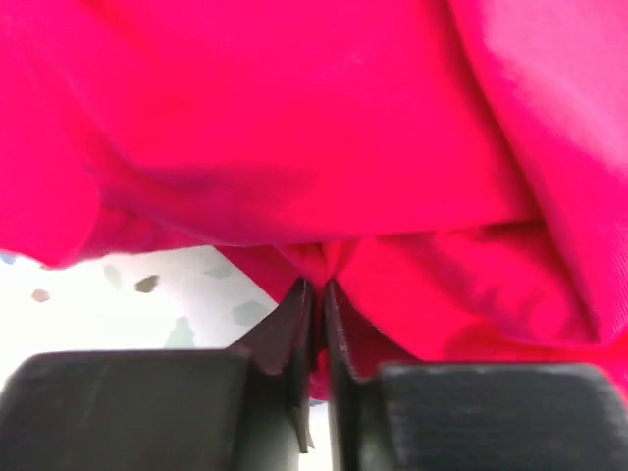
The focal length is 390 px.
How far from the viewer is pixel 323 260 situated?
0.445 feet

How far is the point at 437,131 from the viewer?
11.0 cm

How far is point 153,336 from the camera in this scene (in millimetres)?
158

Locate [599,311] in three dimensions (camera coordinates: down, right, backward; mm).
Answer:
(21, 84, -116)

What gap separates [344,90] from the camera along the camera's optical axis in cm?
10.8

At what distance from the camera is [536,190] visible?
11.2 cm

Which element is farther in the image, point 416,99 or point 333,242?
point 333,242

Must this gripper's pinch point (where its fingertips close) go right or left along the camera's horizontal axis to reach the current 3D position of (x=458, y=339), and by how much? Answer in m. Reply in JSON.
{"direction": "right", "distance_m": 0.050}

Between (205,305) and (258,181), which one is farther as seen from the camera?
(205,305)

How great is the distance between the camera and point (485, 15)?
0.334 feet

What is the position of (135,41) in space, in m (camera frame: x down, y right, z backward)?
(-0.060, -0.056, -0.114)

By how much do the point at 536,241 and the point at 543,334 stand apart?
1.18 inches

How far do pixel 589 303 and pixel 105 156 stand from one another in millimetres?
156

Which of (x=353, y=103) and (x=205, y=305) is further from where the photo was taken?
(x=205, y=305)

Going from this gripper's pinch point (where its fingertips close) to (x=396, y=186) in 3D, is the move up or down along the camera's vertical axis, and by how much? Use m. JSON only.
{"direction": "up", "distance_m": 0.034}

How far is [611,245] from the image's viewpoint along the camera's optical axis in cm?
10.8

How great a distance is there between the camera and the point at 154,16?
0.368 ft

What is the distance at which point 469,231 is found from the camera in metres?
0.13

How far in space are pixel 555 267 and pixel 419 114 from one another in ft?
0.22

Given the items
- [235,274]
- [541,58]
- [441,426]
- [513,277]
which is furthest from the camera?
[235,274]

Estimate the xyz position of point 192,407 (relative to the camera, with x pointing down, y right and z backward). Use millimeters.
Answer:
(13, -10, -31)

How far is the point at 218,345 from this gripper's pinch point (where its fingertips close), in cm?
5.0

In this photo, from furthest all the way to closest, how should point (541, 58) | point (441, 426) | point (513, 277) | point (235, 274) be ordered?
point (235, 274)
point (513, 277)
point (541, 58)
point (441, 426)

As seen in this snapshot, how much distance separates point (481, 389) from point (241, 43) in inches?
4.40

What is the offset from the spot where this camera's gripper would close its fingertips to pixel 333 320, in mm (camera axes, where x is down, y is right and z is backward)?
(3, 4, 49)

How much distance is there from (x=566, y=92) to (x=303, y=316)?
95 millimetres

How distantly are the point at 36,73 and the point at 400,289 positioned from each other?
137 millimetres
